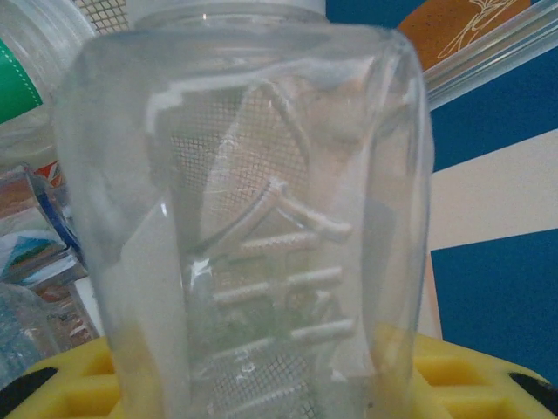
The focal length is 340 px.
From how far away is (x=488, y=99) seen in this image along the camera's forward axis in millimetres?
447

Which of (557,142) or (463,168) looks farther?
(463,168)

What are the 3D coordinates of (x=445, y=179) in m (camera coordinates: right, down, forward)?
(0.234, -0.042, 0.476)

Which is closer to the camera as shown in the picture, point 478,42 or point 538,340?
point 538,340

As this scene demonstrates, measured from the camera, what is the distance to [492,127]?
1.435ft

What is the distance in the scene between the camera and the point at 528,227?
0.386 m

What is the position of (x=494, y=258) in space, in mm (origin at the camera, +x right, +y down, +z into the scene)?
(261, 59, 408)

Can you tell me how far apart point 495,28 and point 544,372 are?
39.8 cm

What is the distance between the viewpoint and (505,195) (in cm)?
41.1

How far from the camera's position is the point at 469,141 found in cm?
45.8

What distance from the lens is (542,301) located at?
363 millimetres

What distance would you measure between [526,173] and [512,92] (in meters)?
0.107

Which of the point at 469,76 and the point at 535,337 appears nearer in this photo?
the point at 535,337

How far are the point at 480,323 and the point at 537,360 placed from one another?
0.202ft

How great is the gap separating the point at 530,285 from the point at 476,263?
0.060 m

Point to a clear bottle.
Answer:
(254, 219)

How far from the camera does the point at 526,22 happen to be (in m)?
0.399

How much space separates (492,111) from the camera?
17.35 inches
